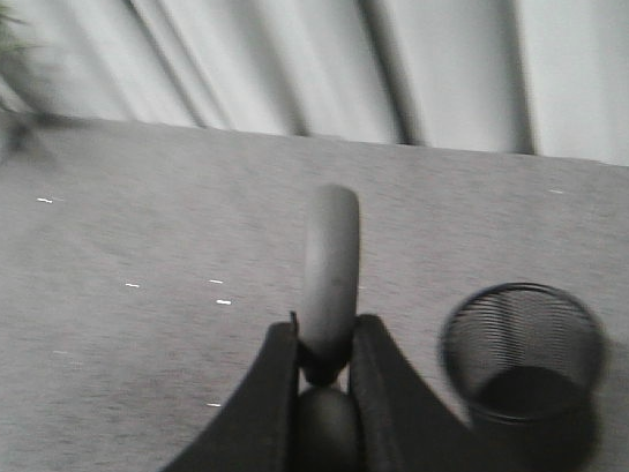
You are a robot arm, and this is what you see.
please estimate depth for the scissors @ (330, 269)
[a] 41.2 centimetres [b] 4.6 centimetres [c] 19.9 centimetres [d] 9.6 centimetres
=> d
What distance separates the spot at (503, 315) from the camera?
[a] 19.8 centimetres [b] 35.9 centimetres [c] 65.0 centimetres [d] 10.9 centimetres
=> b
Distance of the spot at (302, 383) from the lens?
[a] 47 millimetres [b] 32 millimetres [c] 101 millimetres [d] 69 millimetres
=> c
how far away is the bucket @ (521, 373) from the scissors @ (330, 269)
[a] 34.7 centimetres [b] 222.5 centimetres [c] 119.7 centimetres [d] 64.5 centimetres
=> a
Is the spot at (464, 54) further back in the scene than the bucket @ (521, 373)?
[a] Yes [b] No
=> a
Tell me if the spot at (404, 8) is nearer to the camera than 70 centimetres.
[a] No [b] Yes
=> b
